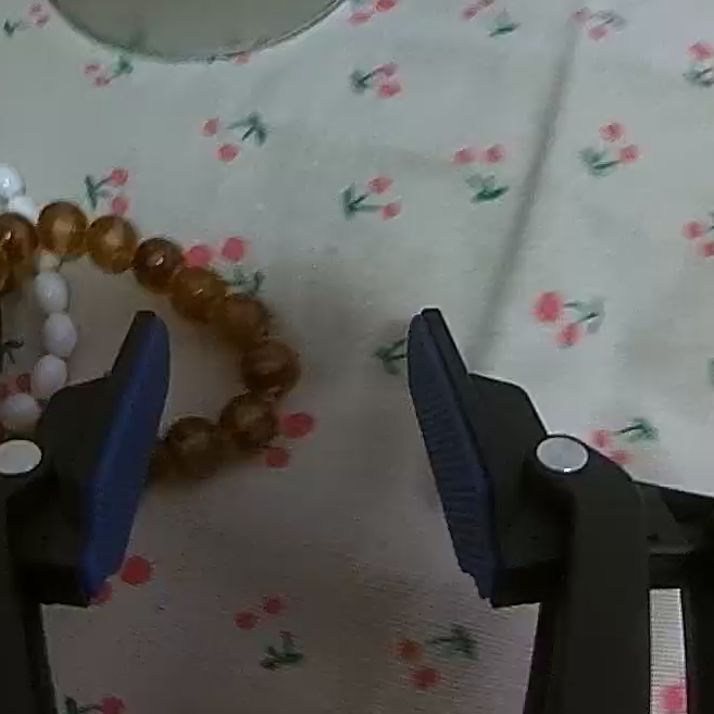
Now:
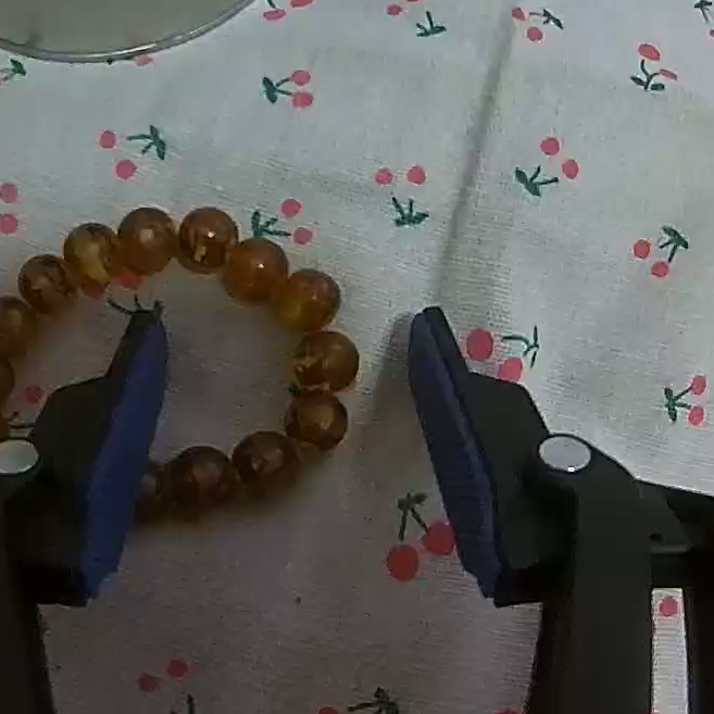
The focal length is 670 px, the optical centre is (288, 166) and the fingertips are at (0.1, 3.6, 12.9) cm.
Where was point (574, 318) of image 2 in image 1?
[633, 290]
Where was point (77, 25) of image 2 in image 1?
[179, 28]
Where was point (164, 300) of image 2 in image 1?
[265, 270]
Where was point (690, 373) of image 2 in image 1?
out of view
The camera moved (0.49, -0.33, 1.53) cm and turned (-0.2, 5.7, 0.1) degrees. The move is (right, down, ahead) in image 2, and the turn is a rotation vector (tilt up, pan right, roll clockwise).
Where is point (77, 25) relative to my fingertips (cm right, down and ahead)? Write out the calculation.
In image 1: (179, 28)
Lens distortion: too large to triangulate
Depth by eye ≈ 14.2 cm
Right of the camera ≈ -4.7 cm
Down from the camera ≈ -3.1 cm
From the fingertips = (right, down, depth) − fingertips = (-4.7, -3.1, 14.2) − (0.1, 3.6, 12.9) = (-4.8, -6.7, 1.3) cm
Between the fingers? no
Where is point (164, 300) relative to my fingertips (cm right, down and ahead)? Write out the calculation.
In image 1: (265, 270)
Lens distortion: too large to triangulate
Depth by eye ≈ 12.5 cm
Right of the camera = (x − centre x) × depth ÷ focal length = (164 − 288) × 12.5 ÷ 670 = -2.3 cm
Down from the camera = (y − centre y) × depth ÷ focal length = (300 − 166) × 12.5 ÷ 670 = 2.5 cm
From the fingertips = (right, down, depth) − fingertips = (-2.3, 2.5, 12.5) − (0.1, 3.6, 12.9) = (-2.4, -1.1, -0.4) cm
Between the fingers? maybe
